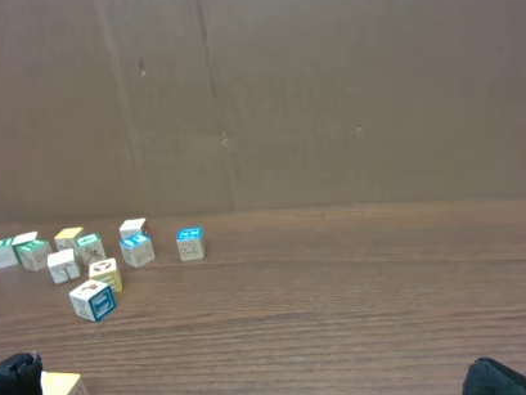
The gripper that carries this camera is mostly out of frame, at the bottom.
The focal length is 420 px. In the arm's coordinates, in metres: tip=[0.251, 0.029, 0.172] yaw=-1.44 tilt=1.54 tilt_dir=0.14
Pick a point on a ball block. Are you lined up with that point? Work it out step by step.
Ball block: at (189, 234)
Going straight down, the gripper lands: below the picture
Offset right in the picture ~ -0.119 m
Offset up in the picture ~ 0.398 m
Picture right, in the arm's axes = (cos(yaw), sin(yaw)) = (cos(-1.44), sin(-1.44)) = (0.130, -0.991)
Picture up, in the arm's axes = (-sin(yaw), cos(yaw)) = (0.991, 0.130)
Move = offset right * picture right + offset up * picture up = -0.119 * (0.130, -0.991) + 0.398 * (0.991, 0.130) = (0.379, 0.170) m
New position = tip + move = (0.251, 0.029) + (0.379, 0.170) = (0.630, 0.199) m
Length of the move = sqrt(0.379**2 + 0.170**2) = 0.415 m
Lined up (within 0.02 m)? 0.415 >= 0.02, so no
